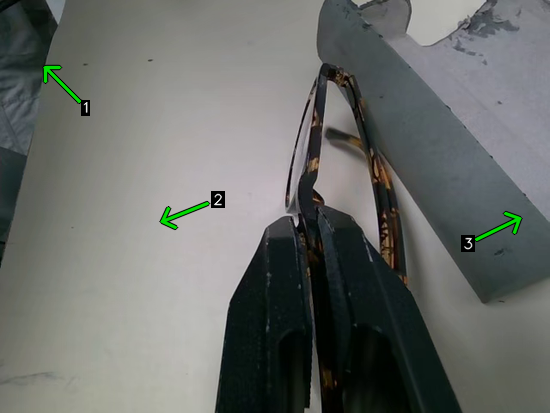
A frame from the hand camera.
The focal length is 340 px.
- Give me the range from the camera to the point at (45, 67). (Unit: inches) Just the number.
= 8.3
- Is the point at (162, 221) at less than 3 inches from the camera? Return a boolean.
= false
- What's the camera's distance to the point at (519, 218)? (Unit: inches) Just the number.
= 3.9
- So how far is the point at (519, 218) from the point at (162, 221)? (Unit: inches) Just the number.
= 5.0
